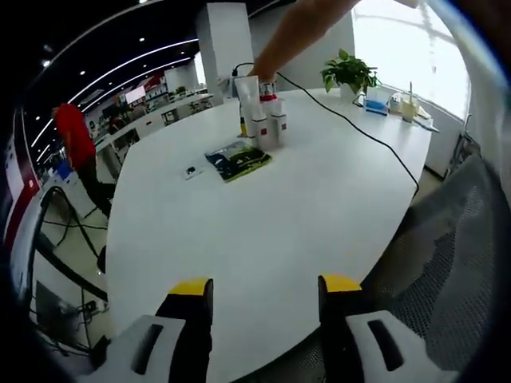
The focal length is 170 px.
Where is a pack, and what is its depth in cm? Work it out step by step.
Pixel: (238, 159)
Endpoints: (215, 168), (259, 149)
Size in the image = sqrt((259 - 215)**2 + (168 - 149)**2) = 48 px
Real size ~ 11.0 cm
Depth = focal length * real size / size in the image = 170 * 11.0 / 48 = 39.0 cm
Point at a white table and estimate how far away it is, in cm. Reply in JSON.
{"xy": [263, 215], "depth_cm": 24.7}
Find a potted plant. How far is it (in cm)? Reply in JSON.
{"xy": [349, 73], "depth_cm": 71.6}
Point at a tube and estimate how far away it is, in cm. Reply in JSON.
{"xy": [248, 97], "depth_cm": 32.5}
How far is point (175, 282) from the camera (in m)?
0.176
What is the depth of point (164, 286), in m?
0.171
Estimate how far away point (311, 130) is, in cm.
47.2
